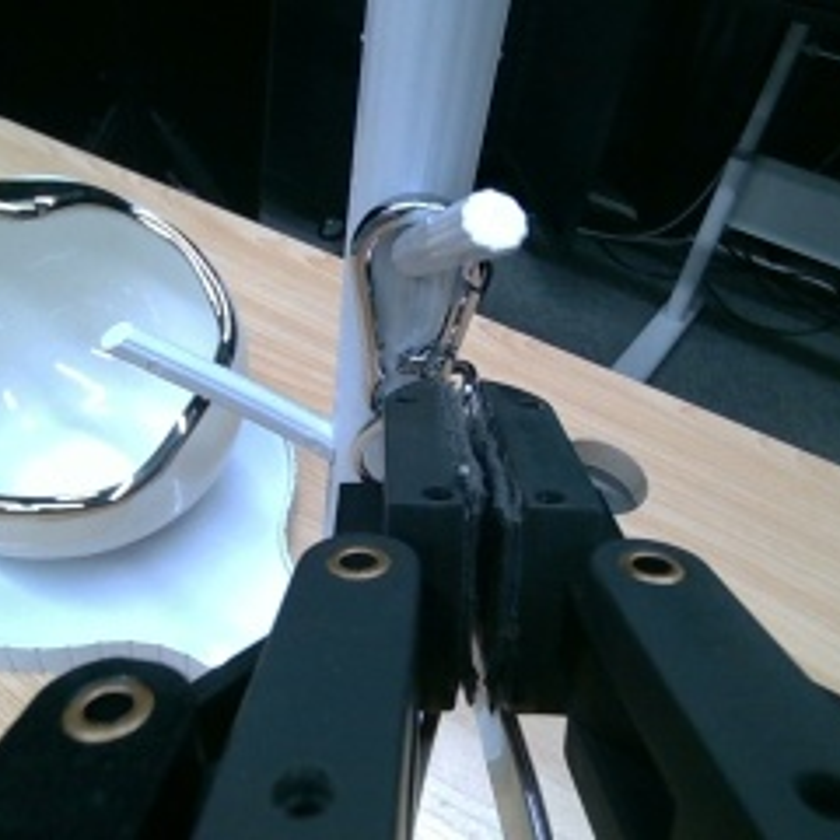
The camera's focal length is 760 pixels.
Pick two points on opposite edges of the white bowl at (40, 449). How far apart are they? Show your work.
True span ≈ 12.3 cm
Edges: (19, 553), (54, 180)
Span in pixels = √((54 − 19)² + (553 − 180)²) = 375 px
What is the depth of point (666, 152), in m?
1.79
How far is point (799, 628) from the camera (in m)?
0.31
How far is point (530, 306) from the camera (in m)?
1.64
